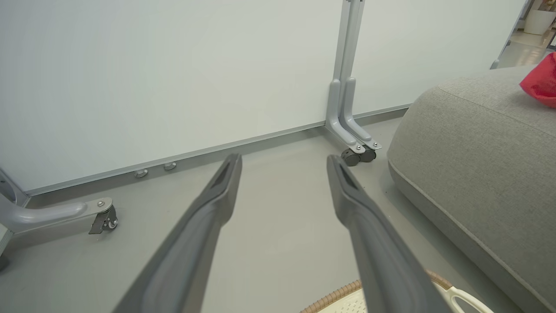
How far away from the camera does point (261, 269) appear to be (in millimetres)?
461

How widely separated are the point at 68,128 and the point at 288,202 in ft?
1.906

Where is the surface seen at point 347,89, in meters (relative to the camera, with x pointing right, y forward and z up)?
(0.248, 0.755, 0.212)

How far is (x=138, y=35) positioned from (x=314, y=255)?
0.628 meters

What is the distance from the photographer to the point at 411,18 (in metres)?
0.706

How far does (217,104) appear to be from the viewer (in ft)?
2.011

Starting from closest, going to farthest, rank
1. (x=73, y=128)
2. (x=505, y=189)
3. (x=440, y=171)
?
1. (x=505, y=189)
2. (x=440, y=171)
3. (x=73, y=128)

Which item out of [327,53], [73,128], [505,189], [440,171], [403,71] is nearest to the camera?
[505,189]

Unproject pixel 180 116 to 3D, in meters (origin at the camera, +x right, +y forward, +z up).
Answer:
(-0.271, 0.587, 0.089)

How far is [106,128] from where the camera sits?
0.525 metres

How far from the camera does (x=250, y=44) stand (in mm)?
559

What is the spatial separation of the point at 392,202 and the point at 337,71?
451 millimetres

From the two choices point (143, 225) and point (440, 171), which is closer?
point (440, 171)

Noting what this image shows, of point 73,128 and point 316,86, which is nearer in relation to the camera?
point 73,128

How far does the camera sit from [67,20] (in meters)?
0.389

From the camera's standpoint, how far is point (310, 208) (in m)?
0.589

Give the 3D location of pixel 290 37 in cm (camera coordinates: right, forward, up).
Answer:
(3.6, 59.2, 31.1)

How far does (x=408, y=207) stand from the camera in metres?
0.587

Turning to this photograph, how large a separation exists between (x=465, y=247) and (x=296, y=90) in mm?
582

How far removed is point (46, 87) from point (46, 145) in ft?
0.503

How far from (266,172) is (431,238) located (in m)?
0.479

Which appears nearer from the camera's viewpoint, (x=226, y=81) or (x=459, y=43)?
(x=226, y=81)

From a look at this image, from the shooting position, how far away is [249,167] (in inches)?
28.37
